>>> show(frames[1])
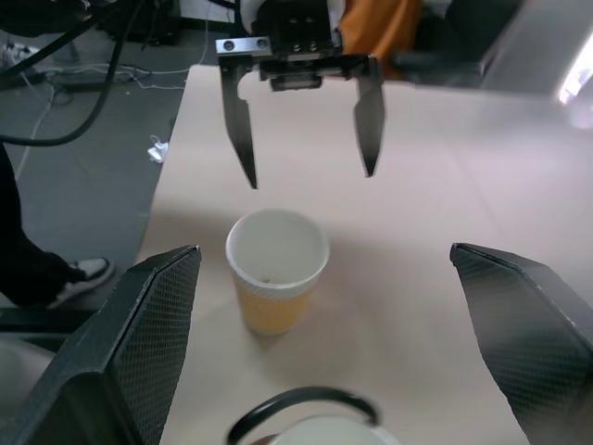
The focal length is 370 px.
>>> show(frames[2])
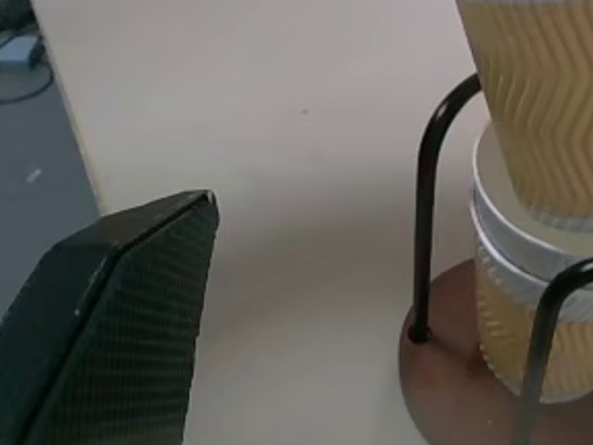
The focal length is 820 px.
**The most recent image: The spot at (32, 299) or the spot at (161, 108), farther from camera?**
My answer is the spot at (161, 108).

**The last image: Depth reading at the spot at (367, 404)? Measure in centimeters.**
32.0 cm.

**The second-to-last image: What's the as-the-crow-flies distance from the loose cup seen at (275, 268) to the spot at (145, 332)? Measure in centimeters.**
Roughly 24.8 cm in a straight line.

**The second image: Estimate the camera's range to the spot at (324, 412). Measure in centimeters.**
I'd say 32.0 cm.

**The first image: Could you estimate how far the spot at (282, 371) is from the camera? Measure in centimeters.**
28.3 cm from the camera.

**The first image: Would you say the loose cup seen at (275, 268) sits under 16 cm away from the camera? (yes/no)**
No.

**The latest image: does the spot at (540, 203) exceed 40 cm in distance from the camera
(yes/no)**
No.

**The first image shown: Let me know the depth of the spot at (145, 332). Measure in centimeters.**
Close to 6.6 cm.

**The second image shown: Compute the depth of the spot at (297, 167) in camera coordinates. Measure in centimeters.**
The depth is 40.6 cm.

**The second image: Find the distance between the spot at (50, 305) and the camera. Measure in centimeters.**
It's 7.4 cm away.

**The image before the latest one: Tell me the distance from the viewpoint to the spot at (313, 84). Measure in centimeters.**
23.1 cm from the camera.

